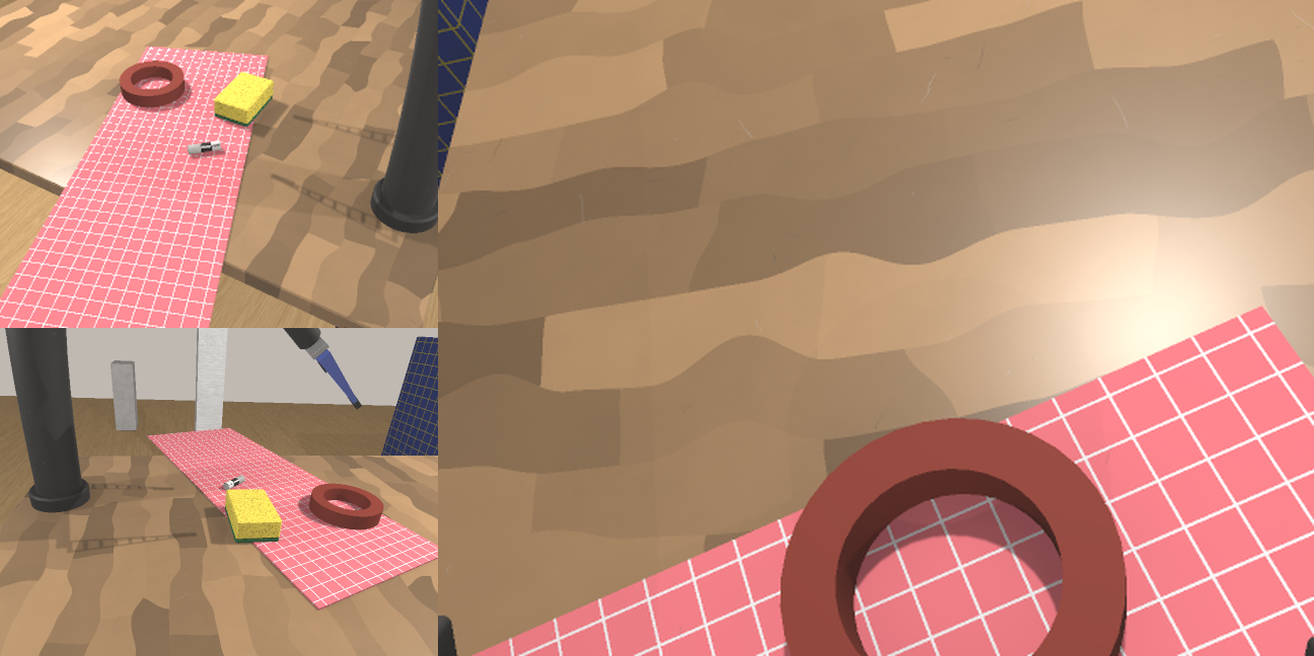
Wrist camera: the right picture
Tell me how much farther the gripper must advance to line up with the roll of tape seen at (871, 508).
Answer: 0.197 m.
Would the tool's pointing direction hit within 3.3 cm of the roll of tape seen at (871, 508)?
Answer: No.
